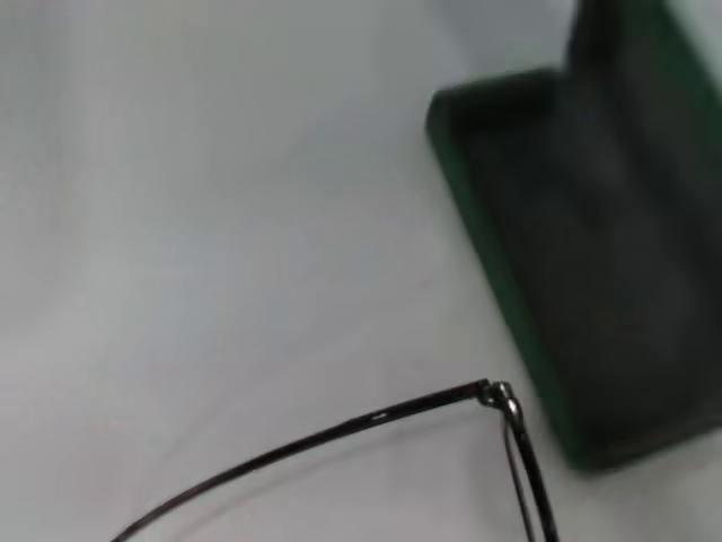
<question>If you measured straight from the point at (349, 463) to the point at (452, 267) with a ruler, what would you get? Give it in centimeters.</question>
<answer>9.2 cm</answer>
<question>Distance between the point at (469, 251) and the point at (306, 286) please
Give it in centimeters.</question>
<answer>7.3 cm</answer>
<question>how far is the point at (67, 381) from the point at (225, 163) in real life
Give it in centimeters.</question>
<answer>10.7 cm</answer>
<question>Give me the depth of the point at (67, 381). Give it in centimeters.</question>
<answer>25.1 cm</answer>
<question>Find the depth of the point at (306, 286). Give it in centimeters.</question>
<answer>27.8 cm</answer>
